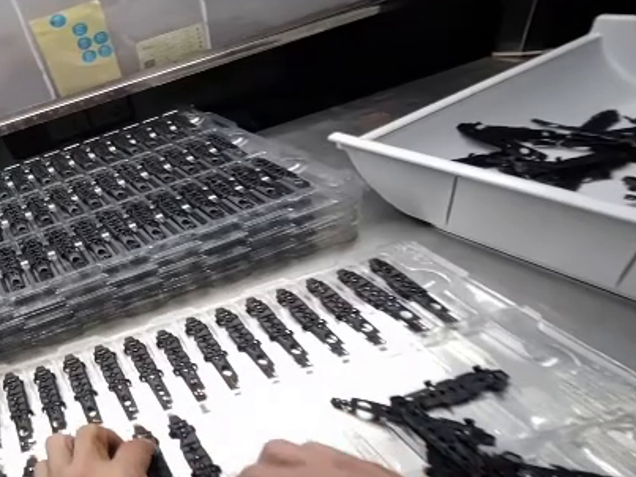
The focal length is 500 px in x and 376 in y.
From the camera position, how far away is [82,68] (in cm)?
54.9

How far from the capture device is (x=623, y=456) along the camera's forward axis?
45.4cm

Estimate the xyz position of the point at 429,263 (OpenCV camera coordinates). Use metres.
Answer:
(0.087, 0.027, 0.573)

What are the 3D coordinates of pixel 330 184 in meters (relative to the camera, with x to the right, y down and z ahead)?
(0.012, -0.070, 0.562)

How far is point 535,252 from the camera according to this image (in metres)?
0.573

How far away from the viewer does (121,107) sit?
3.140 ft

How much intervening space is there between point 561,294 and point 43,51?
56.5 centimetres

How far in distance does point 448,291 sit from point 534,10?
59.7 centimetres

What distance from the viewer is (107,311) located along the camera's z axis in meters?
0.496

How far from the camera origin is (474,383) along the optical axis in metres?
0.487

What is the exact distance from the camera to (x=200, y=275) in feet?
1.753

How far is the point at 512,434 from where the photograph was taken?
0.453 m

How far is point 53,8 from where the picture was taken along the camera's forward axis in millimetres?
470

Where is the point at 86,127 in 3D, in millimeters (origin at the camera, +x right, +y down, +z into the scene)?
(-404, -290, 922)

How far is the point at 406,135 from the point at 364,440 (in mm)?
405
